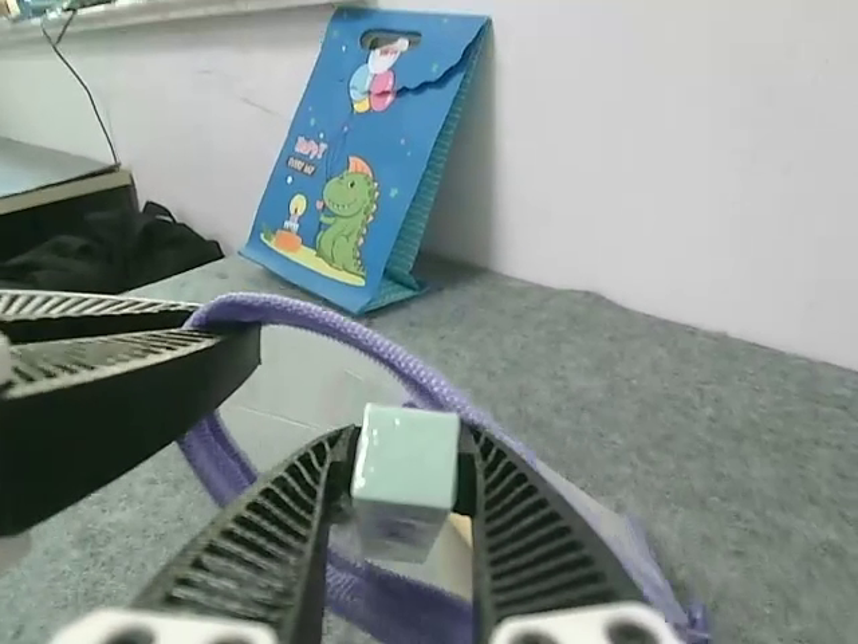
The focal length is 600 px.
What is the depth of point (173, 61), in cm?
90.6
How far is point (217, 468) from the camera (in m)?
0.163
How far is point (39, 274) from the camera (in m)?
0.886
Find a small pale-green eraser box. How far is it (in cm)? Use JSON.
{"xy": [405, 475], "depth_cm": 11.4}
